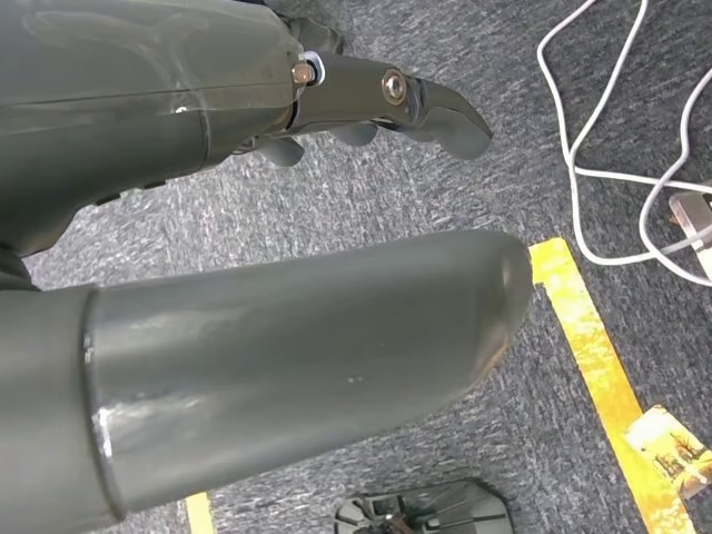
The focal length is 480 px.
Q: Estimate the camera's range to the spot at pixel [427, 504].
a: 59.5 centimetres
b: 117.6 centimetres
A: a
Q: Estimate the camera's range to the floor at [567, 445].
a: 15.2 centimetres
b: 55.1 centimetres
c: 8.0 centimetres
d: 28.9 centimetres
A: b
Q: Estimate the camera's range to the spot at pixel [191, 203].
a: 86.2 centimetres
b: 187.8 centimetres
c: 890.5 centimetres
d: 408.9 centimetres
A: a
